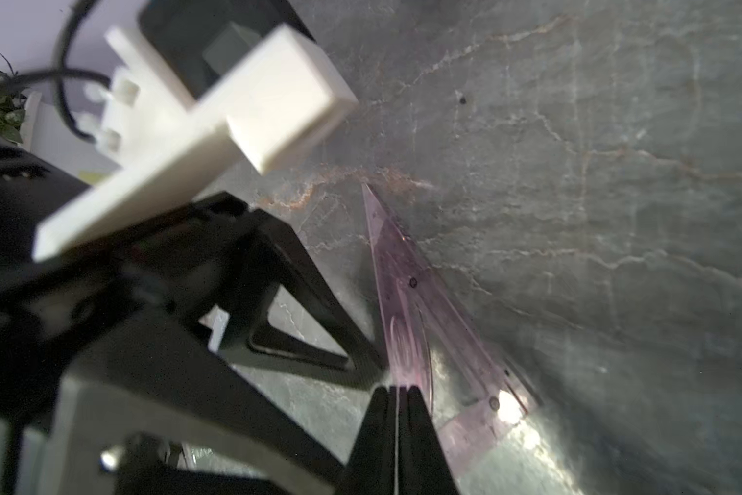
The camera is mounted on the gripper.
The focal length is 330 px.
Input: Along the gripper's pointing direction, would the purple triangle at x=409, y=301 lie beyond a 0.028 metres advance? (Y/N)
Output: Y.
